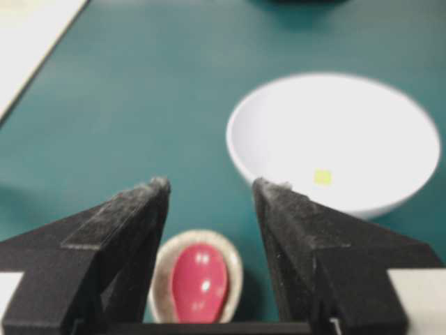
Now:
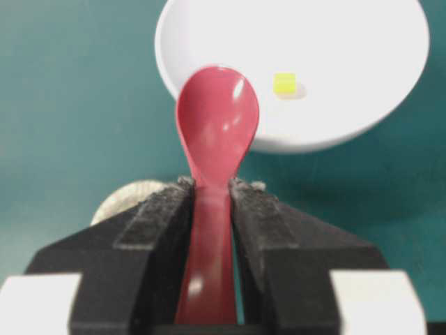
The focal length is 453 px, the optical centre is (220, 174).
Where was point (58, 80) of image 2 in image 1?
[141, 156]
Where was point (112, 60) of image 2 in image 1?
[185, 146]
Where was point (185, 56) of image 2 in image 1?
[247, 144]
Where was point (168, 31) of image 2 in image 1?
[237, 122]
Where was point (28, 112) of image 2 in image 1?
[114, 175]
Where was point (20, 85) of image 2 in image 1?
[110, 155]
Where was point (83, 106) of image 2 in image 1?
[157, 176]
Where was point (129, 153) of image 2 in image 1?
[190, 214]
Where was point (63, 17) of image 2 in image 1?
[151, 113]
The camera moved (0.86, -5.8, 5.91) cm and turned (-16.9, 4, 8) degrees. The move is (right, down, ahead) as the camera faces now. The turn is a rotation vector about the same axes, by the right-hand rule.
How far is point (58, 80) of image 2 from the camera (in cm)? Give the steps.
In image 1: (141, 156)
Lens distortion: small
Corrected for the turn = (141, 156) rotated by (16.9, -4, -8) degrees = (91, 30)
Shift in y = 30 - 80 = -50 px
Pixels from centre = 30 - 174 = -144 px
Depth = (focal length * move down - pixels from centre * move ahead) / shift = (453 * (-5.8) - (-144) * 5.91) / (-50) = (-2627.4 - (-851.04)) / (-50) = -1776.36 / (-50) = 35.5 cm
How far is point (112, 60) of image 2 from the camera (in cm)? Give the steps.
In image 1: (185, 146)
Lens distortion: small
Corrected for the turn = (185, 146) rotated by (16.9, -4, -8) degrees = (136, 13)
Shift in y = 13 - 60 = -47 px
Pixels from centre = 13 - 174 = -161 px
Depth = (focal length * move down - pixels from centre * move ahead) / shift = (453 * (-5.8) - (-161) * 5.91) / (-47) = (-2627.4 - (-951.51)) / (-47) = -1675.89 / (-47) = 35.7 cm
